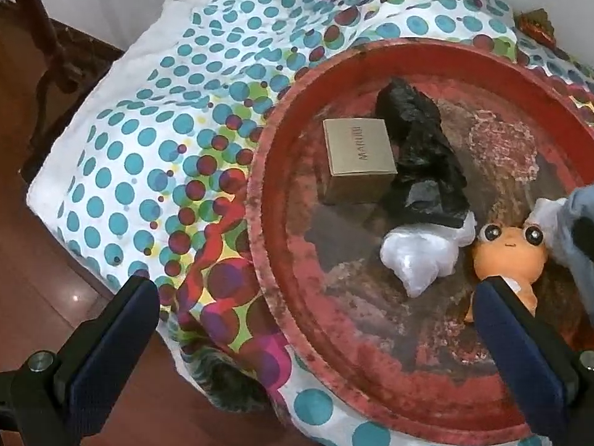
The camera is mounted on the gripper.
Prompt: Which side edge of the image, right or left, would the orange toy reach first if pushed sideways along the shortest route out?
Response: Right.

Prompt: If a pan meant to centre the orange toy went the wrong way, which edge of the view would the orange toy drift toward, right or left?
Response: Right.

Prompt: Where would you grab the worn red round tray at (401,360), its left or right side, to pull it in toward the middle of the image?
Response: Left.

